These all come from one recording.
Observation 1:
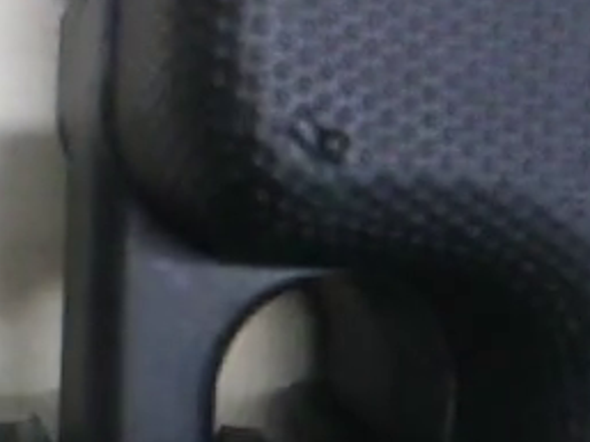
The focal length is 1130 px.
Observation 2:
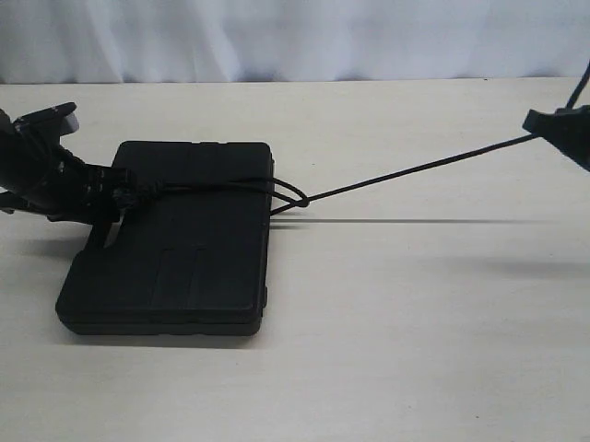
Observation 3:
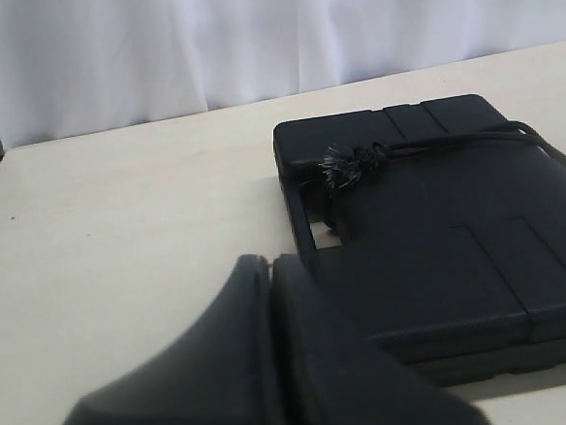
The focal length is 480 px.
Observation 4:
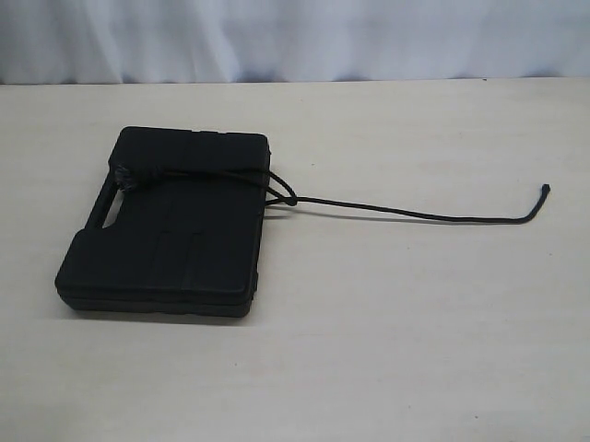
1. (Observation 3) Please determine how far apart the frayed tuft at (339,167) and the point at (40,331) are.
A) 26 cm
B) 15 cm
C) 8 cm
A)
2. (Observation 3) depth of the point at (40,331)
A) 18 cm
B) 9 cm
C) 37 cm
C)
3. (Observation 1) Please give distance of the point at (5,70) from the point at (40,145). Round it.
1 cm
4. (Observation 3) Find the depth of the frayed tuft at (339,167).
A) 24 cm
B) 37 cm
B)
